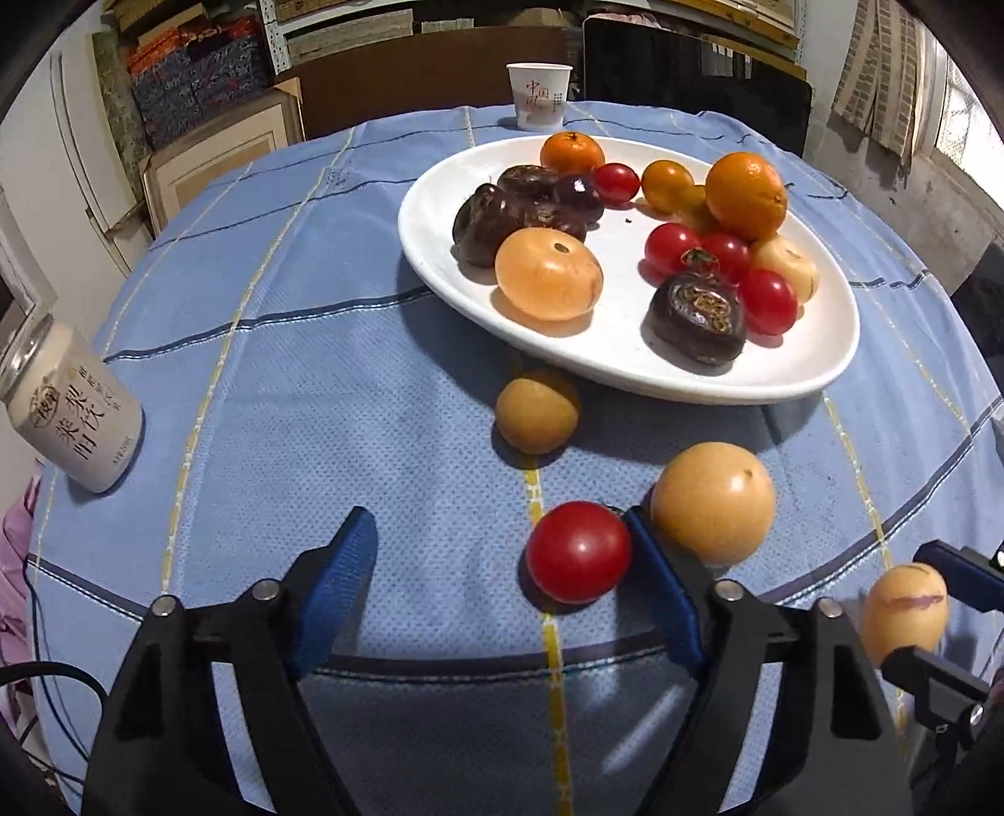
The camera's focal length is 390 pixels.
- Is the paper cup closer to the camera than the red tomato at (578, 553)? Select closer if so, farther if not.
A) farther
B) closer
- A) farther
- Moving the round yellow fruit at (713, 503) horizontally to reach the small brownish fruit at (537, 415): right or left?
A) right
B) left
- B) left
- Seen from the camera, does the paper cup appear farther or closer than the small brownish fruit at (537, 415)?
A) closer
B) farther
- B) farther
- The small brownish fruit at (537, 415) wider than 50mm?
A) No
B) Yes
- A) No
